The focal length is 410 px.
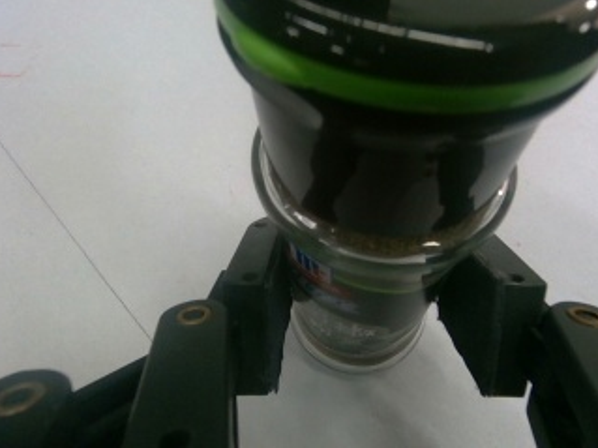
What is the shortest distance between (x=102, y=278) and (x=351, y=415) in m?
0.09

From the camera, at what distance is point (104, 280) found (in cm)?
14.3

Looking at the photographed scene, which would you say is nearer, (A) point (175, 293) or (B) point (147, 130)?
(A) point (175, 293)

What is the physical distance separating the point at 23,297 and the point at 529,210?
180mm

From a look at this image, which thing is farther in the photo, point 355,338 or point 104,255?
point 104,255

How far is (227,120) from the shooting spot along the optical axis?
0.18m

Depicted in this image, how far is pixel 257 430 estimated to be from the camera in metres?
0.12

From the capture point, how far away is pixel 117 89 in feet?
0.64

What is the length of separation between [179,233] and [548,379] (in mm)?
123

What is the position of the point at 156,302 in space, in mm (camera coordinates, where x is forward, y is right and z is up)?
(137, -46, -26)

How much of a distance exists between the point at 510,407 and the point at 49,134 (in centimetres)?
20.2

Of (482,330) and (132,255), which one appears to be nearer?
(482,330)

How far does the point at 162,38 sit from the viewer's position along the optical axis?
0.21 metres

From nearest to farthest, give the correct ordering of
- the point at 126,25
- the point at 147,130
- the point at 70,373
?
the point at 70,373
the point at 147,130
the point at 126,25

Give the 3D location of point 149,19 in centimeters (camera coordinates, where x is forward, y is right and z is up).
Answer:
(22.3, -8.0, 11.0)

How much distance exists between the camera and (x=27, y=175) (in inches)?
6.67

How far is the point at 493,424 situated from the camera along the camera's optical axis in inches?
4.37

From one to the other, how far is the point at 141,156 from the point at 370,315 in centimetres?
13.6

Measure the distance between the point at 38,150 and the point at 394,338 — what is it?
16.6 centimetres

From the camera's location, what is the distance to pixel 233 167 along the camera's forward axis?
165 mm

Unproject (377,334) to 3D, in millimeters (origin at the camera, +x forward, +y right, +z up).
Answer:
(77, 15, -21)

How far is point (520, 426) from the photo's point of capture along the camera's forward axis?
0.11 meters

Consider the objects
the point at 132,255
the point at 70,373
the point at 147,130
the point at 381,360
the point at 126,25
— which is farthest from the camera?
the point at 126,25
